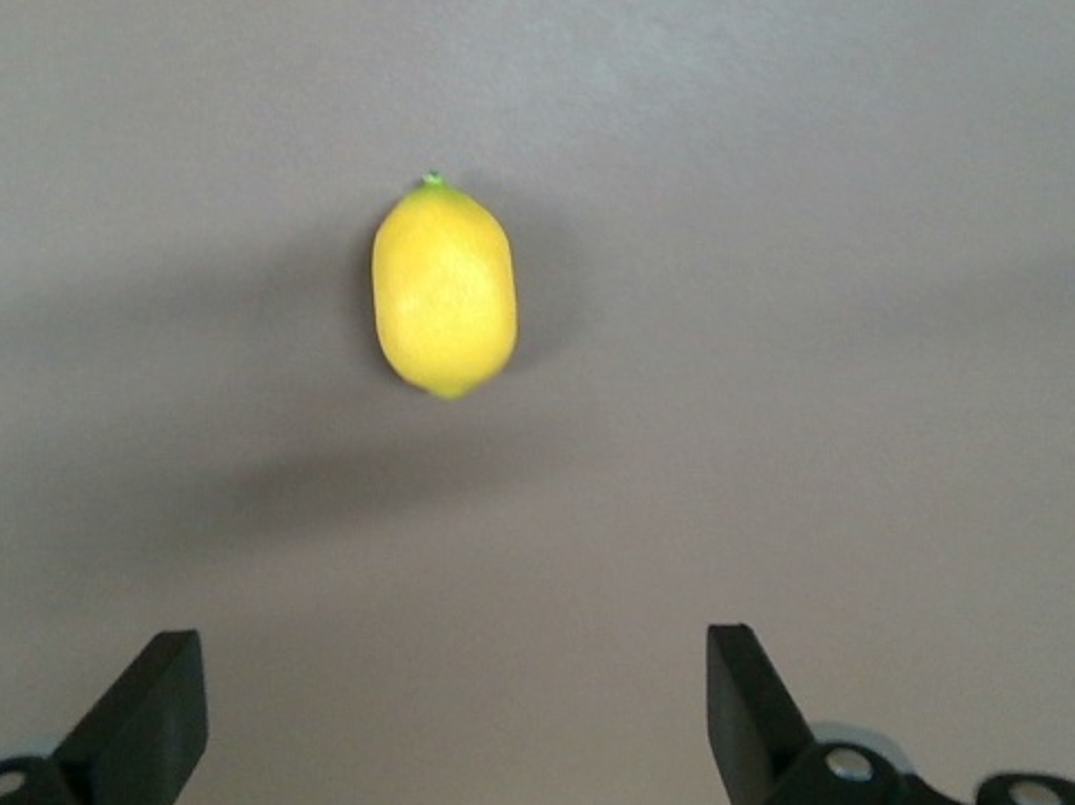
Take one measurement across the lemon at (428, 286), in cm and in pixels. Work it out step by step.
True size ~ 5.4 cm
Edge pixels: (375, 292), (512, 279)
Size in the image = sqrt((512 - 375)**2 + (292 - 279)**2) = 138 px
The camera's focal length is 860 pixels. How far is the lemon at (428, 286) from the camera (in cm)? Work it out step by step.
Depth = focal length * true size / size in the image = 860 * 5.4 / 138 = 33.7 cm
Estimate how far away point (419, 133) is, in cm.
37.3
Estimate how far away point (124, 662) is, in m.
0.418
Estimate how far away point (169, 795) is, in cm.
13.4
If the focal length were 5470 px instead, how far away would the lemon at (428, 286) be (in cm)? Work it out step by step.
Depth = focal length * true size / size in the image = 5470 * 5.4 / 138 = 214.0 cm
